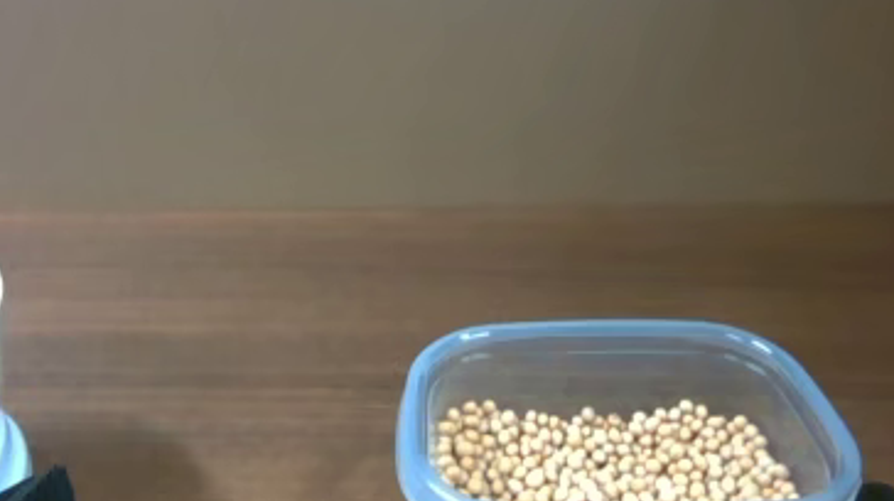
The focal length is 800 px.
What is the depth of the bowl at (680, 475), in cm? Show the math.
Actual size ≈ 15.3 cm
Endpoints: (399, 475), (860, 475)
Size in the image = 860 - 399 = 461 px
Depth = focal length * actual size / size in the image = 800 * 15.3 / 461 = 26.6 cm
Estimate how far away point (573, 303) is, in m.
0.505
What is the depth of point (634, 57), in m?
0.593
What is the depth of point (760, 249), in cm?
57.6
